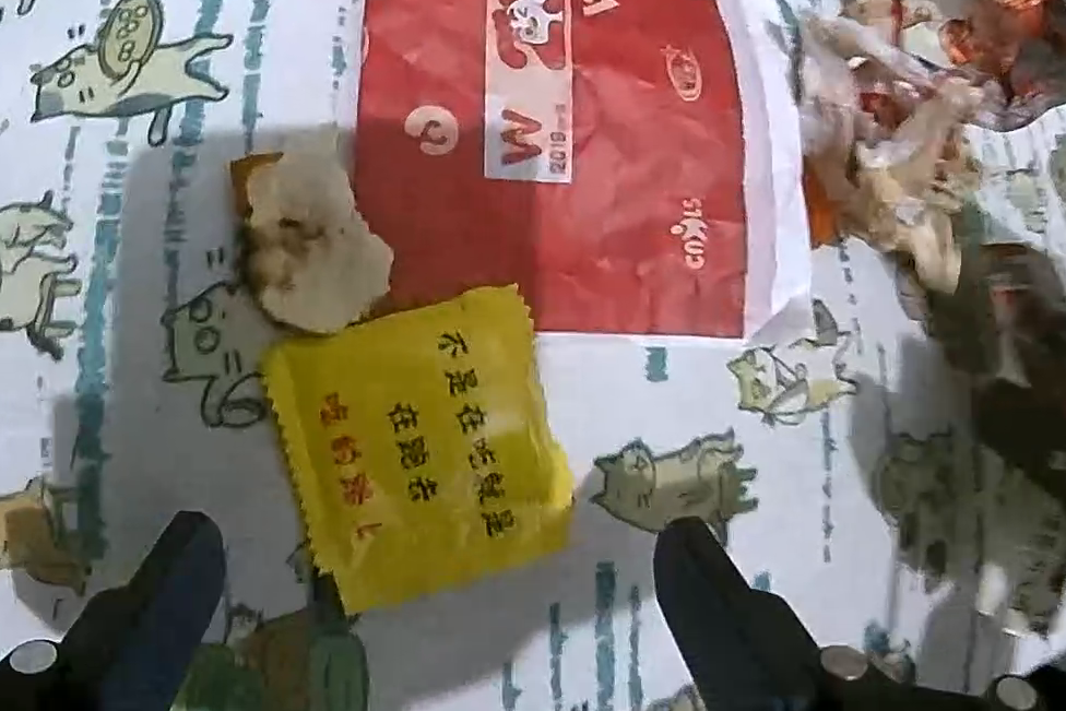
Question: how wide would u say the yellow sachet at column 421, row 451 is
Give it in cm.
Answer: Something like 5.6 centimeters.

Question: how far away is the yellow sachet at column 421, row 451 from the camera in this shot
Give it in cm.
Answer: Its depth is about 13.8 centimeters.

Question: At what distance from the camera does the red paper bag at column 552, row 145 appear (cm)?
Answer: The depth is 15.1 centimeters.

